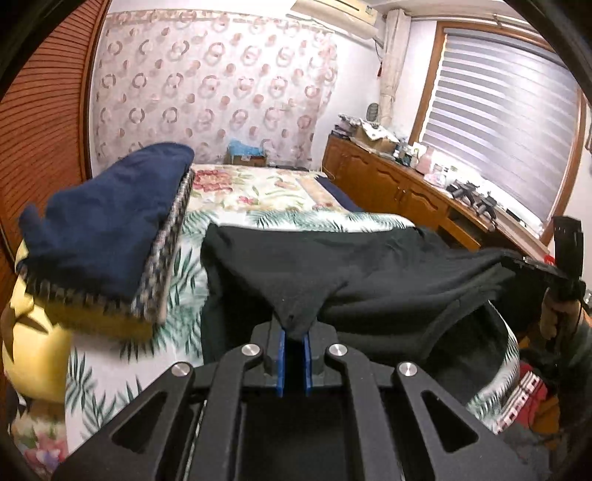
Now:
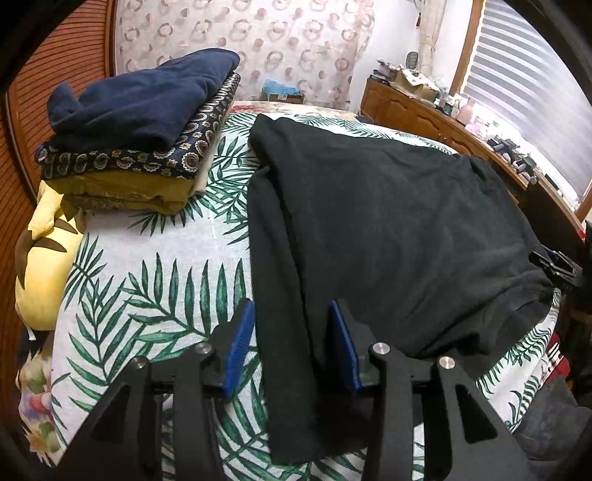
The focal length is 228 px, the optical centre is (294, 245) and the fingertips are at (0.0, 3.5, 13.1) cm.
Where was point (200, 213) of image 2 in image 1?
[164, 343]
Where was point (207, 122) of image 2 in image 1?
[160, 261]
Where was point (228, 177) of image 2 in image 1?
[184, 303]
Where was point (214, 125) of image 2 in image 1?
[166, 264]
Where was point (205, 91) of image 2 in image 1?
[156, 225]
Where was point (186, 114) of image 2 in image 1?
[140, 260]
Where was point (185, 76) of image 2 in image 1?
[138, 205]
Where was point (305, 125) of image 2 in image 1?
[254, 230]
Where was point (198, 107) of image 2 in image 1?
[151, 244]
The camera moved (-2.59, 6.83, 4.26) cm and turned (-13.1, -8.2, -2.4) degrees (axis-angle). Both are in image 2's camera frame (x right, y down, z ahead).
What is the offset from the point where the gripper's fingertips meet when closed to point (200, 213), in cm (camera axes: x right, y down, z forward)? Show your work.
Match in image 1: (164, 343)
Lens distortion: too large to triangulate
Depth by eye ≈ 16.3 cm
Right of the camera ≈ -7.2 cm
Down from the camera ≈ -2.4 cm
From the fingertips = (right, down, depth) − fingertips = (-7.2, -2.4, 16.3) − (0.0, 3.5, 13.1) = (-7.2, -5.9, 3.2) cm
Between the fingers? no
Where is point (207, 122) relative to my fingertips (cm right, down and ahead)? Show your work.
Match in image 1: (160, 261)
Lens distortion: too large to triangulate
Depth by eye ≈ 15.9 cm
Right of the camera ≈ -7.2 cm
Down from the camera ≈ -10.2 cm
From the fingertips = (right, down, depth) − fingertips = (-7.2, -10.2, 15.9) − (0.0, 3.5, 13.1) = (-7.2, -13.7, 2.8) cm
Between the fingers? no
